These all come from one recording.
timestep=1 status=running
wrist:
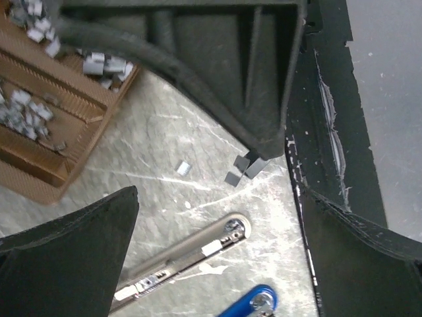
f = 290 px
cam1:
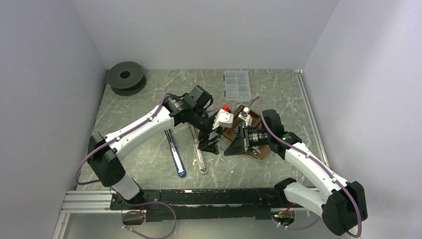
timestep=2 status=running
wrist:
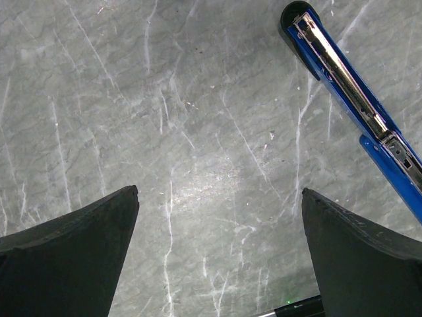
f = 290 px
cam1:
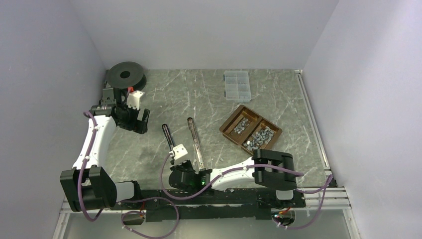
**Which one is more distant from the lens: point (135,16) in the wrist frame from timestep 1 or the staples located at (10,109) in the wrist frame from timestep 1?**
the staples located at (10,109) in the wrist frame from timestep 1

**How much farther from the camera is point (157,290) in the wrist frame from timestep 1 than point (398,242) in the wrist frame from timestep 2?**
26.2 centimeters

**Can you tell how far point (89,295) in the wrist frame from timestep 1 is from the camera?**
about 10.1 centimeters

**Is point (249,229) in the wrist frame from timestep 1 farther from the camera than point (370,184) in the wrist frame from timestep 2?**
yes

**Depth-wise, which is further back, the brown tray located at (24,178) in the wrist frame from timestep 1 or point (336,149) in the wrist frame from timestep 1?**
point (336,149) in the wrist frame from timestep 1

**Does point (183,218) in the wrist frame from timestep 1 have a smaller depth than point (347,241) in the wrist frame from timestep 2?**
no

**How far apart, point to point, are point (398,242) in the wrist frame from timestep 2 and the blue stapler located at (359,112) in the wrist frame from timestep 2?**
about 19.1 centimeters

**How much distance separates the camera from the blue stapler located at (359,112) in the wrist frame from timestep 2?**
about 23.8 centimeters

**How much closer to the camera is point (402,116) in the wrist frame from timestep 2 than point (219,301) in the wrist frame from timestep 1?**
8.3 centimeters

